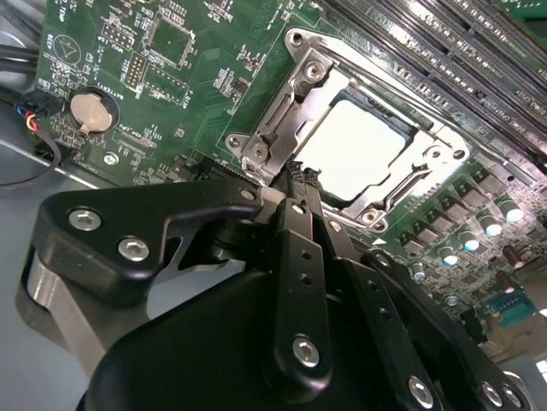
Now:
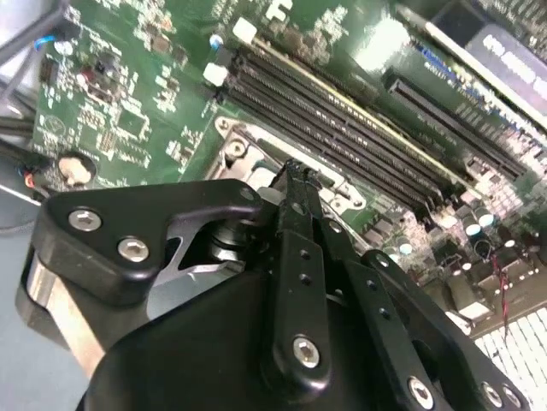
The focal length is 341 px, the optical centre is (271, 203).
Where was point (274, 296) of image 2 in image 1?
on the gripper
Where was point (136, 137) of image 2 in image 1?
[175, 63]
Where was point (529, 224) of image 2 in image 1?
out of view
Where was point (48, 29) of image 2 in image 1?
out of view
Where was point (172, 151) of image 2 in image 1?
[221, 83]
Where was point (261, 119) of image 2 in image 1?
[353, 28]
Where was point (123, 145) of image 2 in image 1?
[157, 77]
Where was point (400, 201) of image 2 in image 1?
[518, 148]
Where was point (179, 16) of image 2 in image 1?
out of view
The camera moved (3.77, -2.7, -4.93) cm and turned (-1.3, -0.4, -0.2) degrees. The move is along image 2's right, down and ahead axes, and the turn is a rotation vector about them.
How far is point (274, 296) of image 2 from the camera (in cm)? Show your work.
Match in image 1: it moves with the camera, so can't triangulate
Depth by eye ≈ 7.4 cm
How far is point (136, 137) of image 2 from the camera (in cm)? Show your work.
Match in image 1: (175, 63)
Lens distortion: small
Without the rotation = (175, 63) rotated by (1.3, 0.4, 0.2) degrees = (177, 54)
Disparity in y = 54 - 137 = -83 px
Pixels from centre = 54 - 203 = -149 px
Depth = (focal length × move down - pixels from centre × move ahead) / disparity = (341 × (-2.7) - (-149) × (-4.93)) / (-83) = (-920.7 - 734.57) / (-83) = -1655.27 / (-83) = 19.9 cm
